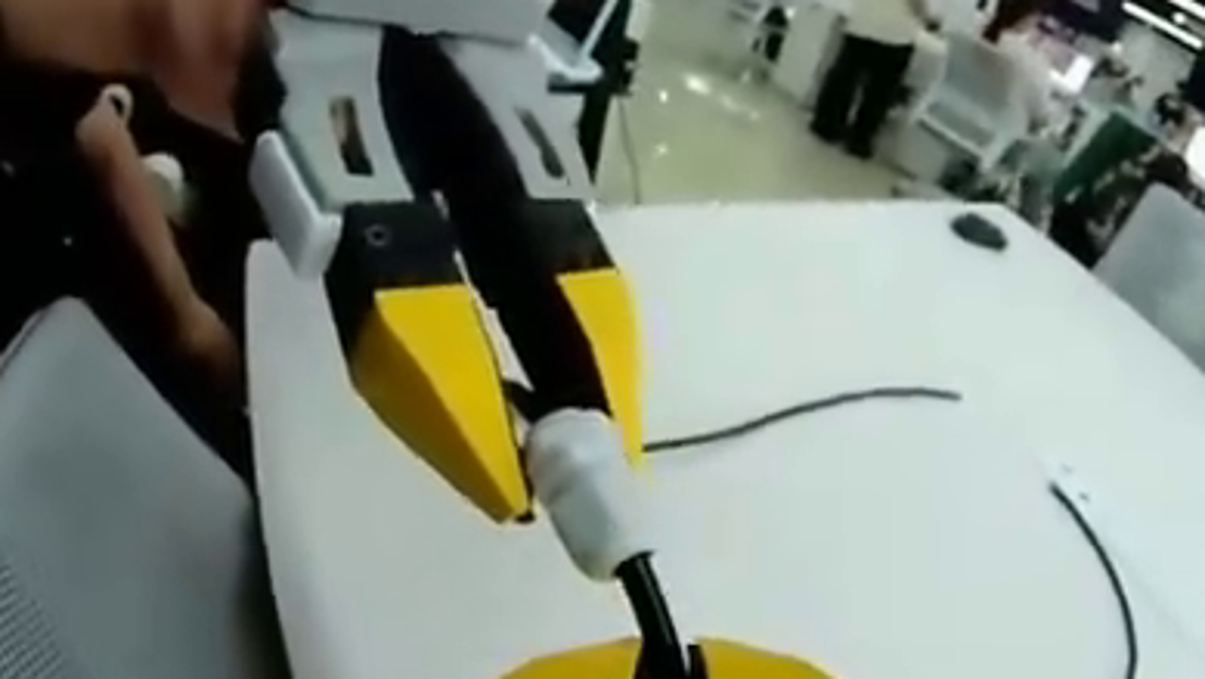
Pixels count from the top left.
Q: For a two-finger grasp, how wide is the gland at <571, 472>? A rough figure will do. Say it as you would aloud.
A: Two centimetres
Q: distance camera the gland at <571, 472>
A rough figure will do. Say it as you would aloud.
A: Twelve centimetres
